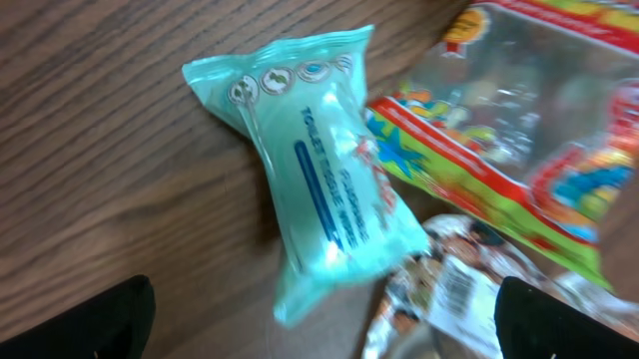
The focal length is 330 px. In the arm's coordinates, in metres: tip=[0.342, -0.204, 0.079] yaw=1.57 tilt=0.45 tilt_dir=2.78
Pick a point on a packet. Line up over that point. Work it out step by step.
Packet: pixel (285, 91)
Spot straight below the gripper: (302, 260)
Gap right in the picture: about -0.007 m
Gap up in the picture: about 0.068 m
Picture right, in the arm's axes = (cos(yaw), sin(yaw)) = (cos(1.57), sin(1.57)) = (0.001, 1.000)
Picture up, in the arm's axes = (-sin(yaw), cos(yaw)) = (-1.000, 0.001)
Move = gap right * picture right + gap up * picture up = -0.007 * (0.001, 1.000) + 0.068 * (-1.000, 0.001) = (-0.068, -0.007) m
Goal = tip + move = (0.342, -0.204) + (-0.068, -0.007) = (0.274, -0.211) m
Length of the move = sqrt((-0.068)^2 + (-0.007)^2) = 0.068 m
Lined up before the move (within 0.02 m)? 0.068 >= 0.02, so no
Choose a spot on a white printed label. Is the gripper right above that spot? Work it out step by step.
White printed label: pixel (462, 305)
Spot straight below the gripper: (302, 260)
Gap right in the picture: about 0.085 m
Gap up in the picture: about -0.033 m
Picture right, in the arm's axes = (cos(yaw), sin(yaw)) = (cos(1.57), sin(1.57)) = (0.001, 1.000)
Picture up, in the arm's axes = (-sin(yaw), cos(yaw)) = (-1.000, 0.001)
Move = gap right * picture right + gap up * picture up = 0.085 * (0.001, 1.000) + (-0.033) * (-1.000, 0.001) = (0.033, 0.085) m
Goal = tip + move = (0.342, -0.204) + (0.033, 0.085) = (0.375, -0.119) m
Length of the move = sqrt(0.033^2 + 0.085^2) = 0.091 m
Lined up (within 0.02 m)? 0.091 >= 0.02, so no
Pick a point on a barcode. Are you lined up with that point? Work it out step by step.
Barcode: pixel (457, 280)
Spot straight below the gripper: (302, 260)
Gap right in the picture: about 0.086 m
Gap up in the picture: about -0.021 m
Picture right, in the arm's axes = (cos(yaw), sin(yaw)) = (cos(1.57), sin(1.57)) = (0.001, 1.000)
Picture up, in the arm's axes = (-sin(yaw), cos(yaw)) = (-1.000, 0.001)
Move = gap right * picture right + gap up * picture up = 0.086 * (0.001, 1.000) + (-0.021) * (-1.000, 0.001) = (0.021, 0.086) m
Goal = tip + move = (0.342, -0.204) + (0.021, 0.086) = (0.363, -0.118) m
Length of the move = sqrt(0.021^2 + 0.086^2) = 0.089 m
Lined up (within 0.02 m)? 0.089 >= 0.02, so no
